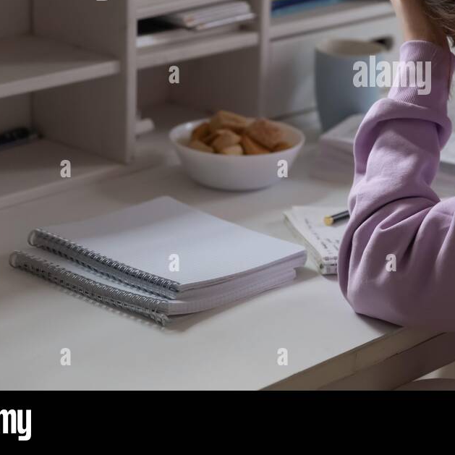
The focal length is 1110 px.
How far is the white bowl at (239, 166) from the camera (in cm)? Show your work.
Edges: (168, 137), (304, 139)
Real size ≈ 18.2 cm
Size in pixels = sqrt((304 - 168)^2 + (139 - 137)^2) = 136 px
Distance from the camera = focal length * real size / size in pixels = 1110 * 18.2 / 136 = 148.5 cm
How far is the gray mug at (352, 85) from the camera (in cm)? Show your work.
Edges: (329, 40), (329, 130)
Real size ≈ 13.9 cm
Size in pixels = 130 - 40 = 90 px
Distance from the camera = focal length * real size / size in pixels = 1110 * 13.9 / 90 = 171.4 cm
